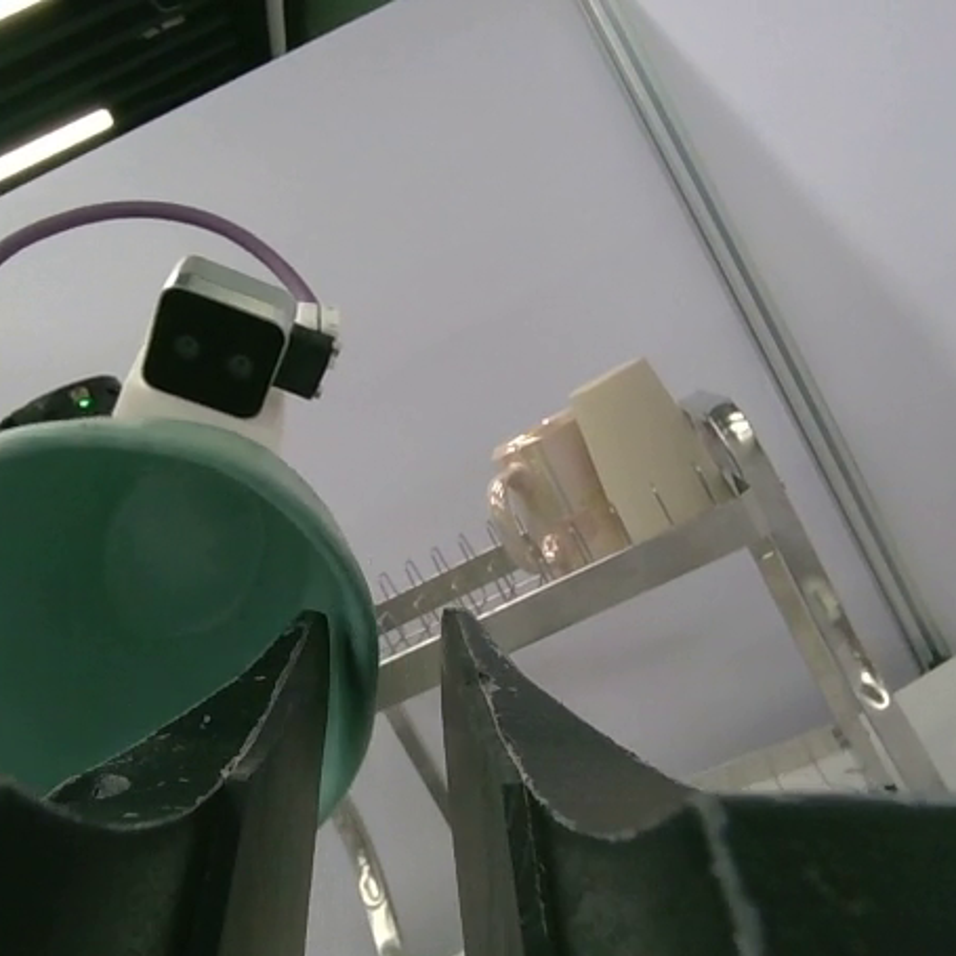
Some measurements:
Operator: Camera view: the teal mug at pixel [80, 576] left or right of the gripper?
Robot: Left
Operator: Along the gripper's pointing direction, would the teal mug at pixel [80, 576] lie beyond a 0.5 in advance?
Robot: Yes
